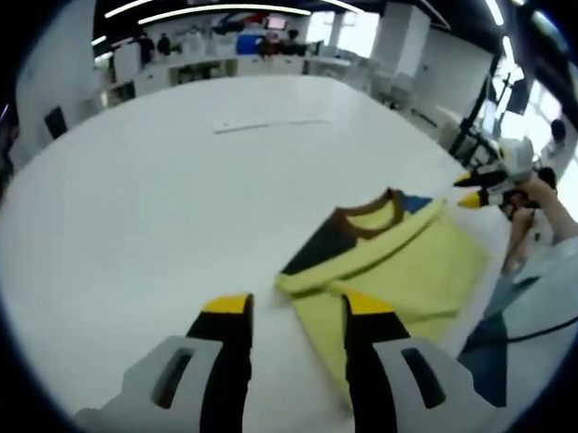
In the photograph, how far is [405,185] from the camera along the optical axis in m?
0.343

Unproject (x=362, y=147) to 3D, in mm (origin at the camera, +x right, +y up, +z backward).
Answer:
(166, 157, -411)

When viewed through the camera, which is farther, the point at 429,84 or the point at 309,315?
the point at 429,84

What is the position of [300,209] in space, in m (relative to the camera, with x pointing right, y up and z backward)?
(0.016, 0.009, -0.272)

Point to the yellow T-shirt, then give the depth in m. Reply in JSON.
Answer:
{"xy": [400, 273], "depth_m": 0.217}

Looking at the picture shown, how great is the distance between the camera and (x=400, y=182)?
346 mm

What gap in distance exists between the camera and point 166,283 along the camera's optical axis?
18.2 cm

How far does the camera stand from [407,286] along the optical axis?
0.672 feet

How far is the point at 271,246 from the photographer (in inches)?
9.14

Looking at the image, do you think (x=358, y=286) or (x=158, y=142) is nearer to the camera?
(x=358, y=286)

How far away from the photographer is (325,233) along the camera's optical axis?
250mm

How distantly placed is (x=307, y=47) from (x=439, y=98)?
10.259ft

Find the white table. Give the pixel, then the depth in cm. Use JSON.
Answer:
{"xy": [158, 198], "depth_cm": 25.6}

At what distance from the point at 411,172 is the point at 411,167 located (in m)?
0.028

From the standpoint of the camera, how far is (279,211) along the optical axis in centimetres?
26.6

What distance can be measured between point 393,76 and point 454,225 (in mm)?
3598

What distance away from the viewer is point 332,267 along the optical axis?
20.8 cm

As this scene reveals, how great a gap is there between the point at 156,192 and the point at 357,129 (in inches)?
19.28

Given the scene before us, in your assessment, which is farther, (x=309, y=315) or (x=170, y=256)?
(x=170, y=256)
